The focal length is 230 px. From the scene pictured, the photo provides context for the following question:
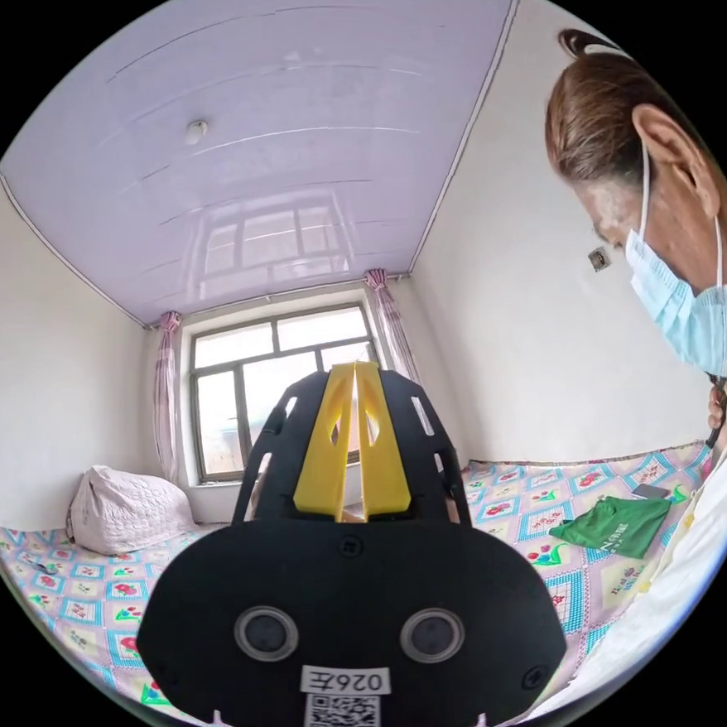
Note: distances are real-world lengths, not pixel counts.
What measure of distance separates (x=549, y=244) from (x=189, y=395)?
3.66 metres

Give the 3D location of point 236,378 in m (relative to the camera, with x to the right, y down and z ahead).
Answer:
(-1.486, 0.177, 2.487)

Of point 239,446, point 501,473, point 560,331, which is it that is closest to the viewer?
point 560,331

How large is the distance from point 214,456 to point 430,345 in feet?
9.05

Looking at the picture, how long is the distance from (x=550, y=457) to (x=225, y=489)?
110.23 inches

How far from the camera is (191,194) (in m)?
1.18

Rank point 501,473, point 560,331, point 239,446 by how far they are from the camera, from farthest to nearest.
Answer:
point 239,446 > point 501,473 > point 560,331

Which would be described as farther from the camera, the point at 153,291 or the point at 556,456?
the point at 153,291

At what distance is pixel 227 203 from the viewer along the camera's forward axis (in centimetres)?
138.3

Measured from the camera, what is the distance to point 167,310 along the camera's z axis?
2.22 meters

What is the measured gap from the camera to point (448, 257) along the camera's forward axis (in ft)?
6.82

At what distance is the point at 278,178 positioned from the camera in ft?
4.41

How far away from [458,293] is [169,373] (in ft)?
10.74

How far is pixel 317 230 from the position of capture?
1952 mm

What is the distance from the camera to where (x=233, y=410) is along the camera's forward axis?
236.7cm

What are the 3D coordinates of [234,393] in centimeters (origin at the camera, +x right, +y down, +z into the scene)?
(-148.3, 34.6, 243.4)

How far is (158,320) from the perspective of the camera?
2.30 meters

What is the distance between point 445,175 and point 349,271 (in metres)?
1.47

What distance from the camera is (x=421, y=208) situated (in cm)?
195.6

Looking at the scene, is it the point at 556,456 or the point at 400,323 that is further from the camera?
the point at 400,323

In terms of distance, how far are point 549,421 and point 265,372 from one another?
276.1 centimetres

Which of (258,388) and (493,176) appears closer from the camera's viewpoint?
(493,176)

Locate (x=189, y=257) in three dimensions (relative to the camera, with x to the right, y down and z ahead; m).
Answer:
(-1.651, -1.013, 1.713)
